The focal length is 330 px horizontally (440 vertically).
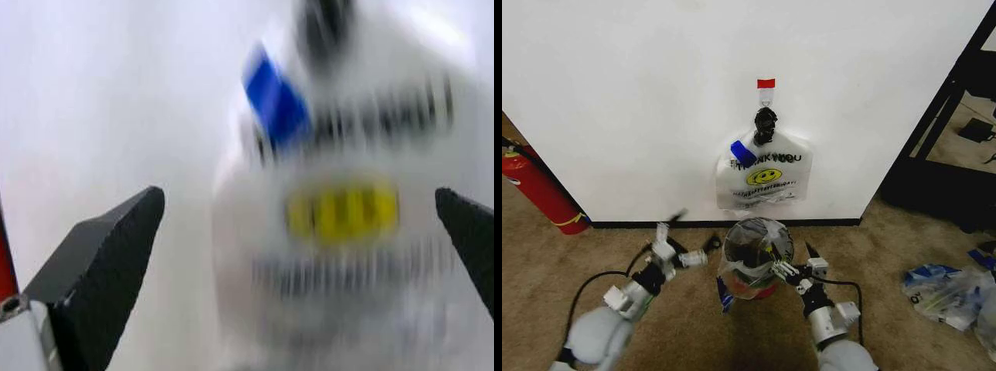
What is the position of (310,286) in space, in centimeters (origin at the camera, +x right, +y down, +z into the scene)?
(8.4, 9.9, 41.9)

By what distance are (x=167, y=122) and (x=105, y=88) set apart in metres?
0.137

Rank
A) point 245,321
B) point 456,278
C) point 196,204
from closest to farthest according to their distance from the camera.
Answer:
point 456,278 → point 245,321 → point 196,204

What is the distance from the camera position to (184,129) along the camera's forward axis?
1.722ft

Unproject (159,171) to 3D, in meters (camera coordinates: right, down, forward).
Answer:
(-0.149, -0.018, 0.561)

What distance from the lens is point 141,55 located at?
0.540 meters

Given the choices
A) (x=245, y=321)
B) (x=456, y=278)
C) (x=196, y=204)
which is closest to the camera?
(x=456, y=278)

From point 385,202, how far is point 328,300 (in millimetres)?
120

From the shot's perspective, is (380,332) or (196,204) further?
(196,204)

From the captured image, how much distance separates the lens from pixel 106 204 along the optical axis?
2.060 feet

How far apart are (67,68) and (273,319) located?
1.671 ft

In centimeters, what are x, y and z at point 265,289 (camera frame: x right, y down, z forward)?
(2.6, 10.4, 43.4)

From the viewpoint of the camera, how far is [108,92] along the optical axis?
586 mm

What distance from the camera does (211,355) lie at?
57.5 cm

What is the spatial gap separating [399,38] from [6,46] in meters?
0.746

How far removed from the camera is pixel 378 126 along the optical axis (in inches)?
15.17

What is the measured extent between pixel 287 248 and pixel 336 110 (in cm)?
14.6

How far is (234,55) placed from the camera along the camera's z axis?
0.468 metres

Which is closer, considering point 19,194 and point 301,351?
point 301,351

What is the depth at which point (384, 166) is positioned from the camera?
39.1 cm

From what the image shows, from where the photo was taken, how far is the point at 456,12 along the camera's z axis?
34.5 cm

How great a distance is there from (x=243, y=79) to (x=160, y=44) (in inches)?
6.04

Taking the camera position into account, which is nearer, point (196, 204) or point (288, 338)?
point (288, 338)
